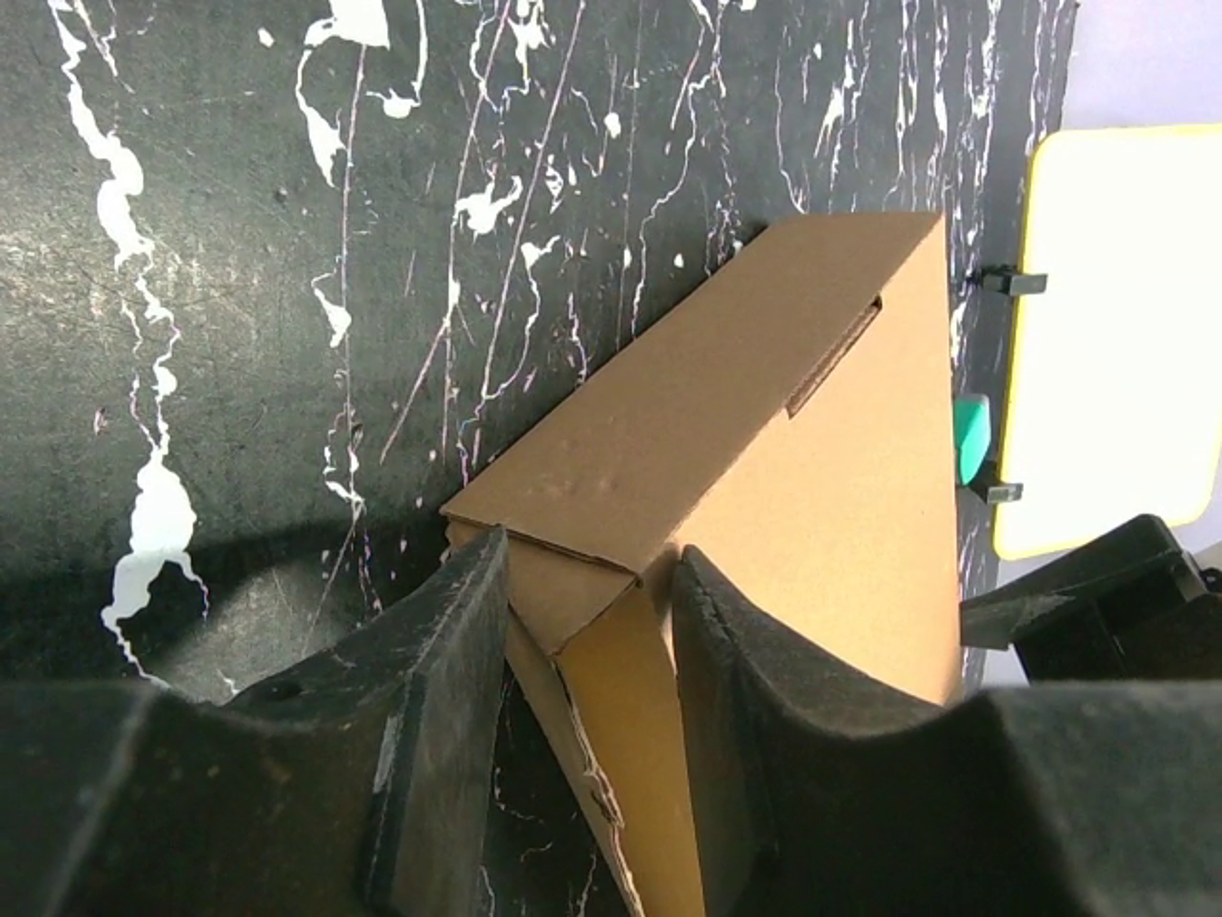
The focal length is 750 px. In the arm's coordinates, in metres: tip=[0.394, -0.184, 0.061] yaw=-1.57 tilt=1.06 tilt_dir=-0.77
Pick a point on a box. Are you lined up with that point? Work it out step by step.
Box: at (770, 428)
Spot straight below the gripper: (587, 558)
Error right in the image ≈ 0.046 m
Error up in the image ≈ 0.023 m
Image right, in the arm's axes = (cos(yaw), sin(yaw)) = (cos(-1.57), sin(-1.57)) = (0.001, -1.000)
Image up, in the arm's axes = (-sin(yaw), cos(yaw)) = (1.000, 0.001)
Move = error right × image right + error up × image up = 0.046 × (0.001, -1.000) + 0.023 × (1.000, 0.001) = (0.023, -0.046) m
New position = tip + move = (0.394, -0.184) + (0.023, -0.046) = (0.417, -0.230) m
Distance to move = √(0.023² + (-0.046)²) = 0.051 m
Lined up (within 0.02 m)? 0.051 ≥ 0.02, so no
